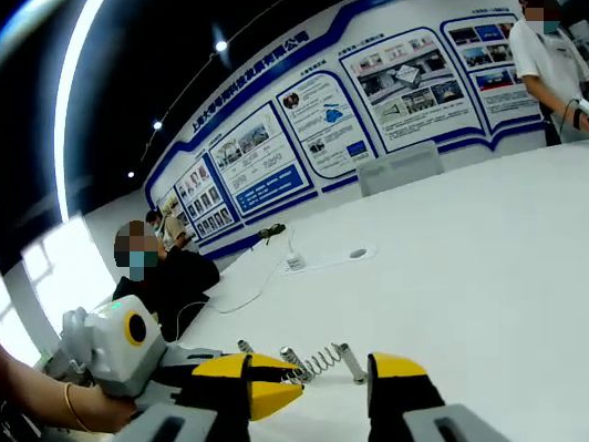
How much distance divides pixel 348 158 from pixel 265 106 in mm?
1081

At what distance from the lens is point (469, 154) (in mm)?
1578

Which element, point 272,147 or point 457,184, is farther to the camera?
point 272,147

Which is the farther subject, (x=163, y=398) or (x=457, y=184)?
(x=457, y=184)

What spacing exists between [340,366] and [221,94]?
119.98 inches

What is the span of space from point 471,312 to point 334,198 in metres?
2.26

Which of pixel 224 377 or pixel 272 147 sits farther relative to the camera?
pixel 272 147

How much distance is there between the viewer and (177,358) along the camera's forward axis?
16.4 centimetres

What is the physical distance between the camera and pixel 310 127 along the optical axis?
2.21m

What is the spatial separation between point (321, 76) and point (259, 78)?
725mm

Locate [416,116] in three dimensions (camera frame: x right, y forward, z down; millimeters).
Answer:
(1039, 1694, -945)

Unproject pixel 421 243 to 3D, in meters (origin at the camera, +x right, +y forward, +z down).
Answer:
(0.255, 0.419, 0.040)

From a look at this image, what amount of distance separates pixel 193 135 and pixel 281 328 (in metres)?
3.33

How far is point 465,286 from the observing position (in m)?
0.24

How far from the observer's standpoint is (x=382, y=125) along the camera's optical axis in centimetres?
188.1

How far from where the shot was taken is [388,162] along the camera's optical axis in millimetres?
1009

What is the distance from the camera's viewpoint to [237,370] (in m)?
0.07

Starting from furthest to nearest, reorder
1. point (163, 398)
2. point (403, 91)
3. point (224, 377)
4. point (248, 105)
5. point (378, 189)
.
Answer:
point (248, 105)
point (403, 91)
point (378, 189)
point (163, 398)
point (224, 377)

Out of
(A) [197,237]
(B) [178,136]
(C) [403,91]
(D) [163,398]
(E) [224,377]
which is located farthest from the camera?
(A) [197,237]

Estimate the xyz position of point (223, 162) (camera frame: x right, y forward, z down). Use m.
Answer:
(-0.943, 2.917, -0.786)

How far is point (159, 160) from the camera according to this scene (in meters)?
3.59

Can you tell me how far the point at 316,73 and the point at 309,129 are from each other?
0.59 meters

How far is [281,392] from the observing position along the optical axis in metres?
0.13
